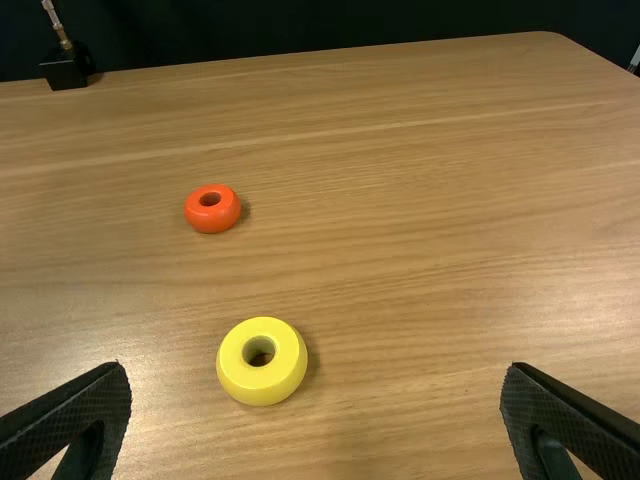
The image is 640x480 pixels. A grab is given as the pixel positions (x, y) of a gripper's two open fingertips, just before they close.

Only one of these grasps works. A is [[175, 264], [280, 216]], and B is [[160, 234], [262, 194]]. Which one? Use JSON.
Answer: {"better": "B", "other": "misses"}

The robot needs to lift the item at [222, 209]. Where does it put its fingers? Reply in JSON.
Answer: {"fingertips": [[173, 225], [253, 204]]}

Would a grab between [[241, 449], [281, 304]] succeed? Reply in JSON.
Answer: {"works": true}

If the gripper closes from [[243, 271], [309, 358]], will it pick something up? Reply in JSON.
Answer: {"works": false, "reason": "finger_hits_object"}

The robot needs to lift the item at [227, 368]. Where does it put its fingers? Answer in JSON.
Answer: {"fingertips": [[201, 389], [324, 349]]}

